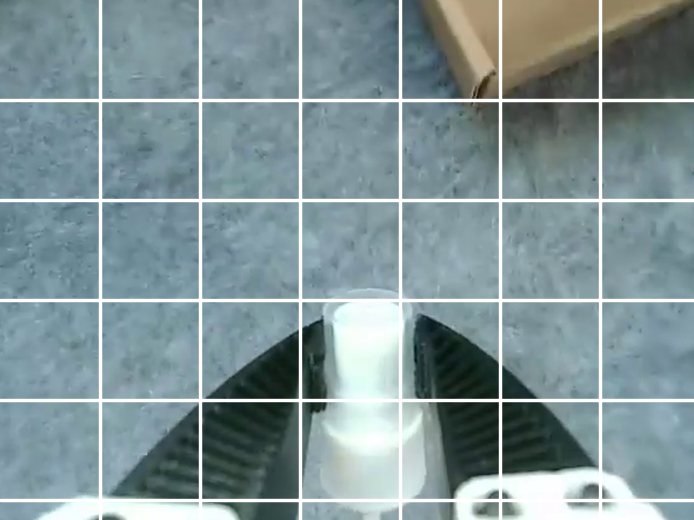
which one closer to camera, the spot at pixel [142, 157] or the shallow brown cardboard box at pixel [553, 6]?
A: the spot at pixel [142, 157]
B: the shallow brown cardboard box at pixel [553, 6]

B

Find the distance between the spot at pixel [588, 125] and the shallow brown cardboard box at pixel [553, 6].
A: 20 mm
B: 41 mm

B

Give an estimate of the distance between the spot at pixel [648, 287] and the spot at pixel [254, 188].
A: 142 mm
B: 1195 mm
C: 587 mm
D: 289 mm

A

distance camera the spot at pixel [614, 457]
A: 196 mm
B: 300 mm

A

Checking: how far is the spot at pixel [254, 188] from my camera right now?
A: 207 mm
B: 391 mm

A

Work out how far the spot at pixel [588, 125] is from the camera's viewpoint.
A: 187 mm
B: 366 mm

A

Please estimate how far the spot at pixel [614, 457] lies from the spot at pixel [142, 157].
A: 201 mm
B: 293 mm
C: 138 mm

A

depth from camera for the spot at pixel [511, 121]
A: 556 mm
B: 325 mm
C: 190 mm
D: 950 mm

C

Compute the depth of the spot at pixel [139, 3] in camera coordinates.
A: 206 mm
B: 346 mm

A

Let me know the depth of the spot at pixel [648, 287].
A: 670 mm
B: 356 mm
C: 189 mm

C

